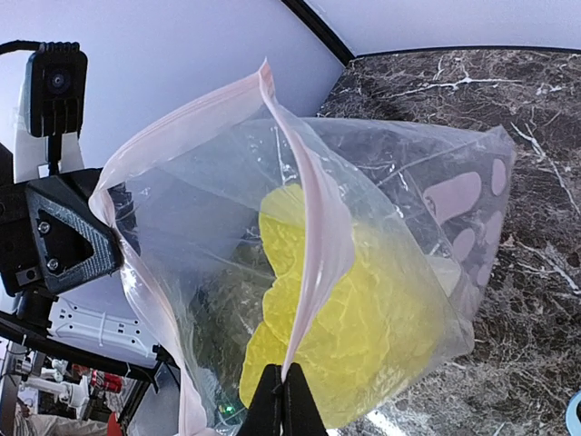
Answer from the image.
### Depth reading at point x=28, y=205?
13.2 centimeters.

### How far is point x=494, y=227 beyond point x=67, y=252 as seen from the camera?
17.1 centimeters.

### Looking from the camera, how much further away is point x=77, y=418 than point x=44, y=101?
80.4 centimeters.

